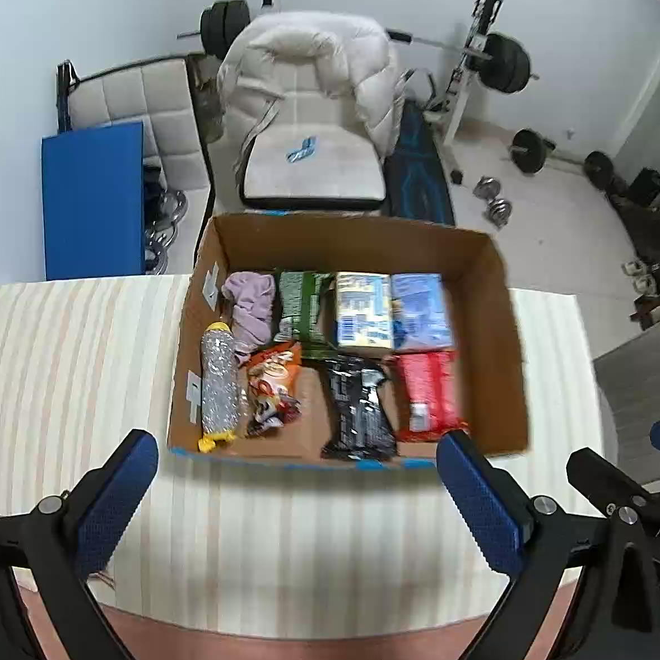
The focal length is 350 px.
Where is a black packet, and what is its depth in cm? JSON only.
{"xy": [356, 407], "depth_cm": 36.2}
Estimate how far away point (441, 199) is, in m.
1.293
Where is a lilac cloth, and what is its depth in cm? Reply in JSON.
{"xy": [247, 303], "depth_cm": 38.3}
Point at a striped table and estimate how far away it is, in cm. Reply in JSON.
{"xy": [58, 353], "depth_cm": 41.5}
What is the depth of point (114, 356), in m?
0.416
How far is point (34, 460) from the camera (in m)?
0.352
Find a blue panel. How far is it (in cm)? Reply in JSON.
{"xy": [91, 197], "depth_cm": 71.9}
